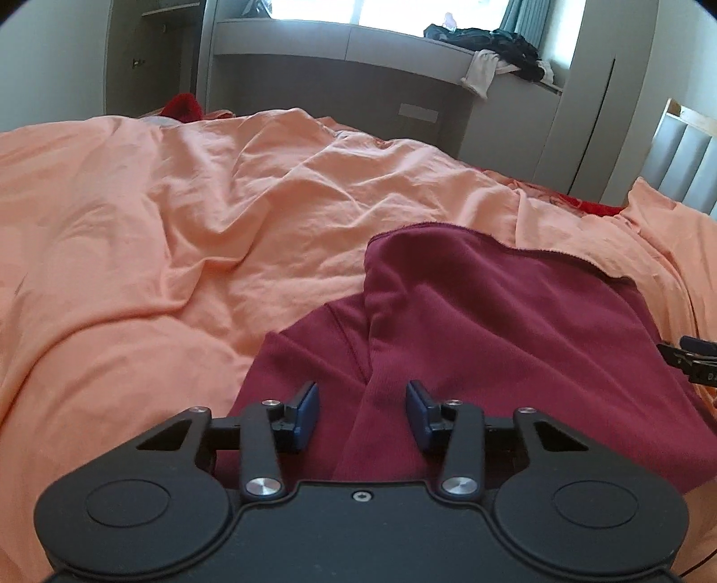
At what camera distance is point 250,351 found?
23.5cm

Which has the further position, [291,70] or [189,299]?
[291,70]

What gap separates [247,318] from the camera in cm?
25.5

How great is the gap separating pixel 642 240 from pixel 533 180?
4.321 ft

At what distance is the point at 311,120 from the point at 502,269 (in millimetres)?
507

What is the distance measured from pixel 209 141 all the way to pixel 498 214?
0.508 meters

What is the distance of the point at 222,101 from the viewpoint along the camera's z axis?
1496 millimetres

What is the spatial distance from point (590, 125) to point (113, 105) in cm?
265.3

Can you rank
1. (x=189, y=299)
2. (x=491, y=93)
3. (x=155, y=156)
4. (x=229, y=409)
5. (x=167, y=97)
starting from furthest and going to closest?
(x=167, y=97) > (x=491, y=93) > (x=155, y=156) > (x=189, y=299) > (x=229, y=409)

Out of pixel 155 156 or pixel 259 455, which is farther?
pixel 155 156

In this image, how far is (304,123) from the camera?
0.563m

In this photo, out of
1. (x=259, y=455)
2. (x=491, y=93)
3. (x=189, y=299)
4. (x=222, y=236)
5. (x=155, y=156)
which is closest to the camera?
(x=259, y=455)

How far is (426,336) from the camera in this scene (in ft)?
0.651

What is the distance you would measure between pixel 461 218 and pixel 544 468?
1.298 ft

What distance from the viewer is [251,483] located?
0.062 meters

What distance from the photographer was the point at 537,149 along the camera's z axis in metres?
1.514

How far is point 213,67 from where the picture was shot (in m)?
1.253

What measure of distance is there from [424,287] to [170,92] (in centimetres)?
233.8

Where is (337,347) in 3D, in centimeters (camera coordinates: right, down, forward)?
(-1.7, 2.4, 20.6)

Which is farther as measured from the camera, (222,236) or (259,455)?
(222,236)

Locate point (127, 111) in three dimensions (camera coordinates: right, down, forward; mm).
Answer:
(-1350, -1123, 1290)

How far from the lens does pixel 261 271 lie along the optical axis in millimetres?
298

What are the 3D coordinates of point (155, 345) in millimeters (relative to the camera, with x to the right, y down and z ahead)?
(-122, 21, 168)
